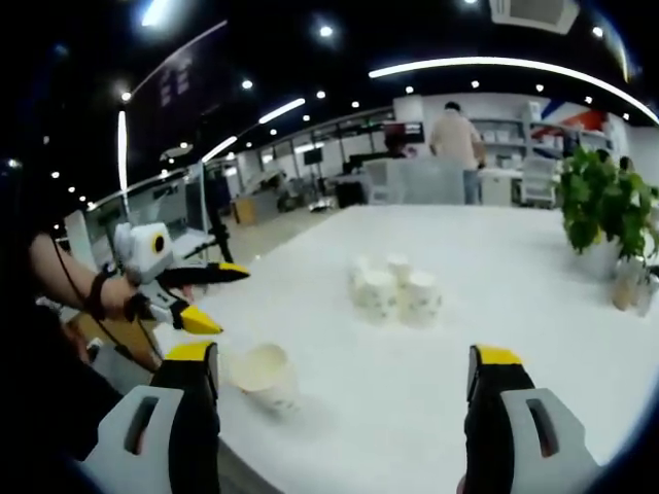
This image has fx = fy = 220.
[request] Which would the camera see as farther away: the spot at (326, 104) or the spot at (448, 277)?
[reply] The spot at (326, 104)
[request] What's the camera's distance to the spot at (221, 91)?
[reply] 2.71 m
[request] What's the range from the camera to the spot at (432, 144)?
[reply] 2.13 m
